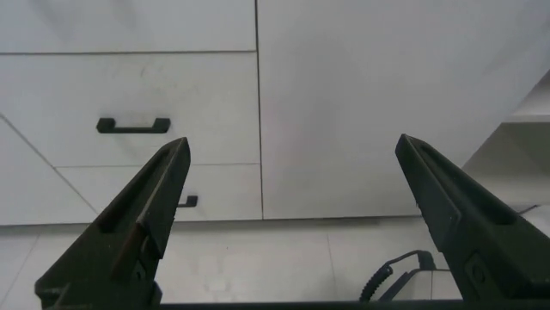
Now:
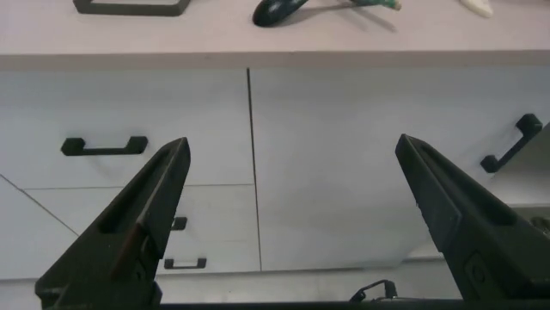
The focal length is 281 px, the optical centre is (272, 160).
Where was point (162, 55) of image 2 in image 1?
out of view
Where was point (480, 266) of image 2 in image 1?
on the gripper
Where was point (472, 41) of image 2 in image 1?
out of view
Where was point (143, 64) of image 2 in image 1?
out of view
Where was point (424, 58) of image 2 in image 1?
out of view
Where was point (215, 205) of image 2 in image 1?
[207, 91]
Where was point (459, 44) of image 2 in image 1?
out of view
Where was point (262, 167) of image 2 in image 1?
[270, 9]
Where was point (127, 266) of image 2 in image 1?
on the gripper
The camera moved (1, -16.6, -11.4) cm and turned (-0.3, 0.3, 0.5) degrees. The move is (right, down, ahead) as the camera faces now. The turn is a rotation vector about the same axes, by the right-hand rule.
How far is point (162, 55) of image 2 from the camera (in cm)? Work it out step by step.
Match in image 1: out of view, so can't triangulate
Depth by eye ≈ 25.3 cm
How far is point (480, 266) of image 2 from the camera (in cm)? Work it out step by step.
Match in image 1: it moves with the camera, so can't triangulate
Depth by eye ≈ 7.6 cm
